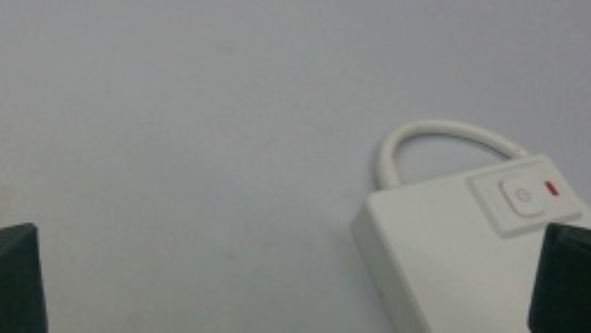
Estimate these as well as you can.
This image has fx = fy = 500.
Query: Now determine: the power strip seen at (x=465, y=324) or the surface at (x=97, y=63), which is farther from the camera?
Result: I think the surface at (x=97, y=63).
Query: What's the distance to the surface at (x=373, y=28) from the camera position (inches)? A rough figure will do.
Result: 12 inches or so.
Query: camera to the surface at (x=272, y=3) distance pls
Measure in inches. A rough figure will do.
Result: It's 12 inches away.
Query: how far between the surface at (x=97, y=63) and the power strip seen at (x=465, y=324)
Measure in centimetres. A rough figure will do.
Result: Somewhere around 22 centimetres.
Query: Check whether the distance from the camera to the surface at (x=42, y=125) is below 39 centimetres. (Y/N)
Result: Y
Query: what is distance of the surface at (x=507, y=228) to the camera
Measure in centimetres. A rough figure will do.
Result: Close to 20 centimetres.
